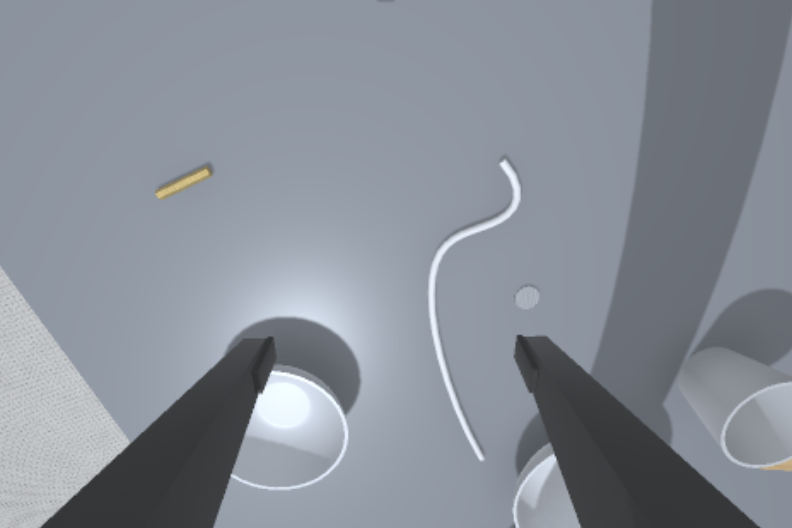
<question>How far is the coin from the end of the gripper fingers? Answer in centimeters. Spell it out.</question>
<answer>Twenty-six centimetres</answer>
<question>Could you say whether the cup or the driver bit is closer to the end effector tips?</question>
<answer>The driver bit</answer>
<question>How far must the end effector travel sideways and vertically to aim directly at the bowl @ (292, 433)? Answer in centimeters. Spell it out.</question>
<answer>Ten centimetres left; twenty-two centimetres down</answer>
